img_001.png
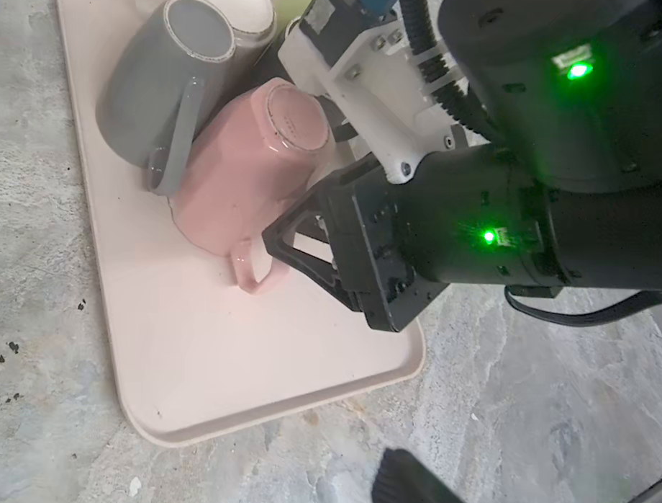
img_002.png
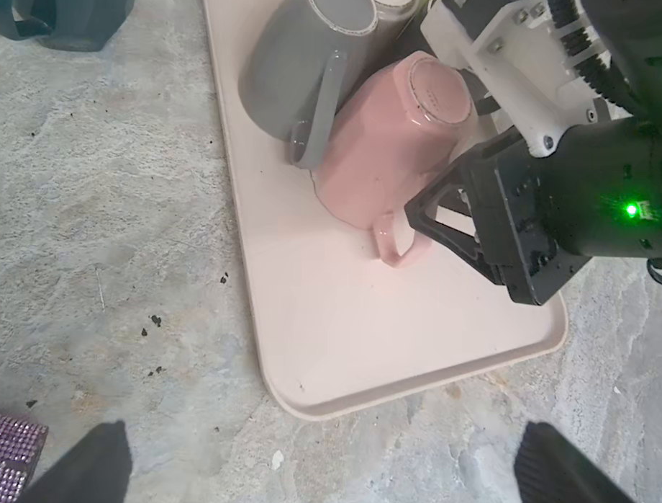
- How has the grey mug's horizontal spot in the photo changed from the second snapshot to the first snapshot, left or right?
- left
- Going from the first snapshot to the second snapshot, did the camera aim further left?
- yes
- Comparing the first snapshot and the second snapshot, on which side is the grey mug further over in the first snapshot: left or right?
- left
